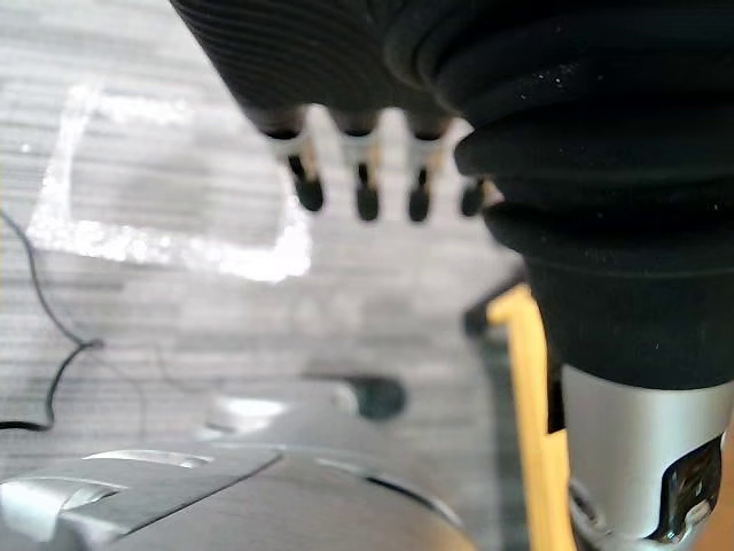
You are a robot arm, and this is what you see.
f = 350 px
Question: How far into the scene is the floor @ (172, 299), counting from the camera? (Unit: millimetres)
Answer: Approximately 528 millimetres

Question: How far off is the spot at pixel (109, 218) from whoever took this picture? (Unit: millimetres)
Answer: Approximately 539 millimetres

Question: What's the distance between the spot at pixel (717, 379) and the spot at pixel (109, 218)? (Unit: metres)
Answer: Approximately 0.688 metres

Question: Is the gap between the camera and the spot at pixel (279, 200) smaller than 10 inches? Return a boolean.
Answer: False

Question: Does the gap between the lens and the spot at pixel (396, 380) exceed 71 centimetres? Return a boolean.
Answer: False

